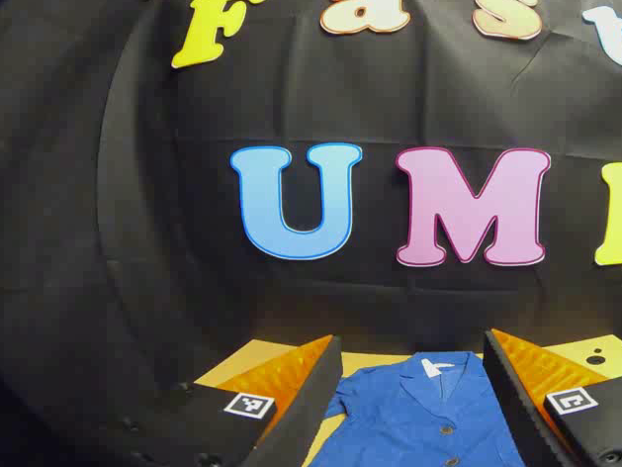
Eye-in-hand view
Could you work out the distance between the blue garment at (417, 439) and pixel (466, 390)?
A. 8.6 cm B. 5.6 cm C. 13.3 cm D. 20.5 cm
D. 20.5 cm
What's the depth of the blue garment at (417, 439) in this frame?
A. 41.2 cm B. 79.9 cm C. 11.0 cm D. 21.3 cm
A. 41.2 cm
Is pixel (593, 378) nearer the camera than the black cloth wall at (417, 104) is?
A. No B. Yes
B. Yes
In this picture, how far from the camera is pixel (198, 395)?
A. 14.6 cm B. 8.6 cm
B. 8.6 cm
